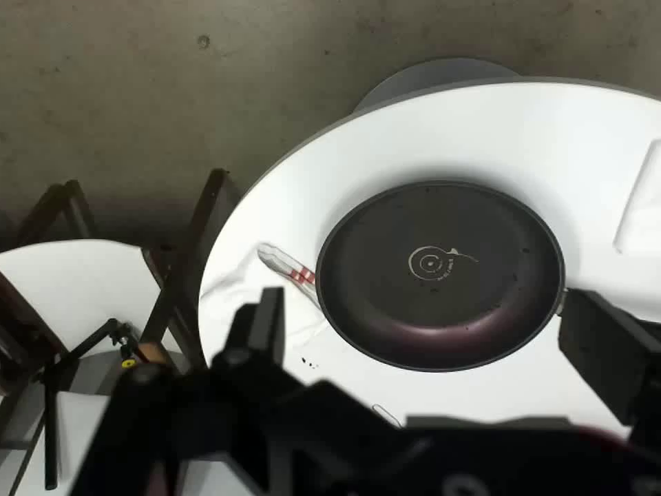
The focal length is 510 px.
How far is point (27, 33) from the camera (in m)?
1.382
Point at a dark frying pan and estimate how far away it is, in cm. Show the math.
Pixel: (440, 264)
Opposite edges: (317, 276), (564, 276)
Apparent size = 564 - 317 = 247 px
True size ≈ 32.1 cm
Distance from the camera = focal length × true size / apparent size = 510 × 32.1 / 247 = 66.3 cm
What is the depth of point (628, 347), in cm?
12.8
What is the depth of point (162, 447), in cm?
8.6
